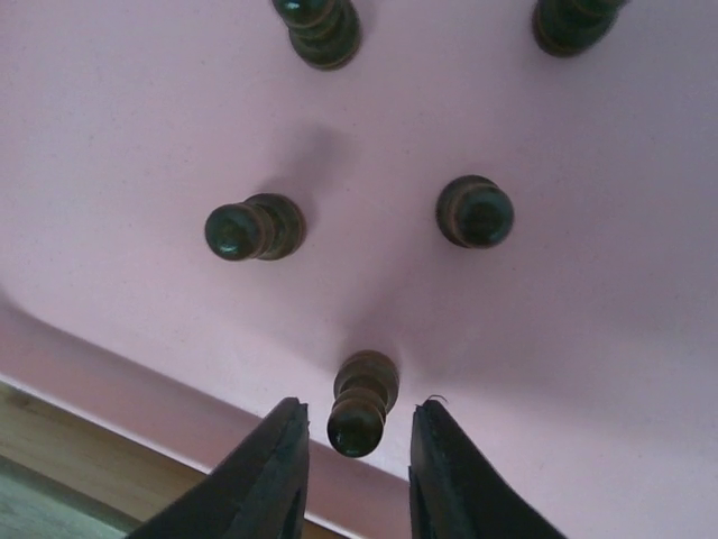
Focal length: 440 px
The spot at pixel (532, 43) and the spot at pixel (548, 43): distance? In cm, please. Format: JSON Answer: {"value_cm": 0.4}
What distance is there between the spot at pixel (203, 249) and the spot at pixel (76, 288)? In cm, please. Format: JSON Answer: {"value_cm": 3.9}
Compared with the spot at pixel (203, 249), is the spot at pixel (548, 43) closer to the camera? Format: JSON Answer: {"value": true}
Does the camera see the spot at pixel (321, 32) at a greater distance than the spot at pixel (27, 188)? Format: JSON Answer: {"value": false}
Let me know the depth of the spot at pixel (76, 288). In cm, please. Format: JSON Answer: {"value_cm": 11.7}
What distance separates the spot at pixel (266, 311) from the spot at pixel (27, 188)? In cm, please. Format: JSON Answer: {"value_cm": 7.1}
